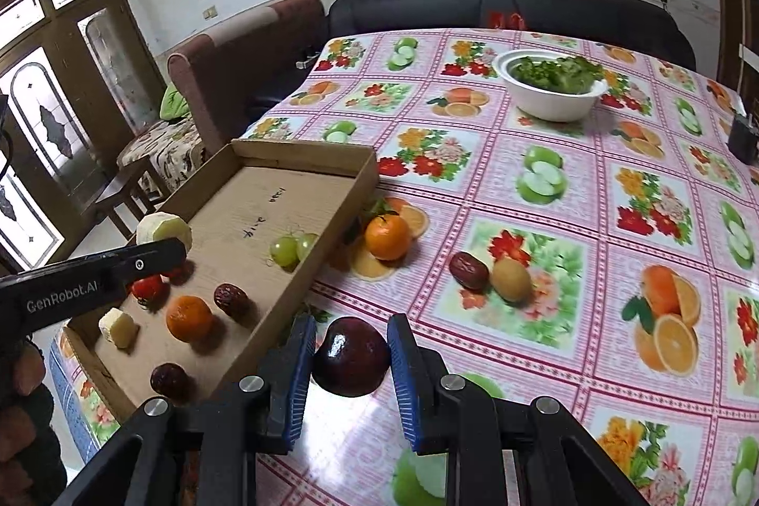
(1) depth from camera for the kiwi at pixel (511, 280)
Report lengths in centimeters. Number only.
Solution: 18.1
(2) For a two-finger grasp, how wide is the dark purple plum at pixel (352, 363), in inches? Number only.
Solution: 1.0
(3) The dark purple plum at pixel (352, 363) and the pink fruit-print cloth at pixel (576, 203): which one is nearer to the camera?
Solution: dark purple plum
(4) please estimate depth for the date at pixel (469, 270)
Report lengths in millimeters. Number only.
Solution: 199
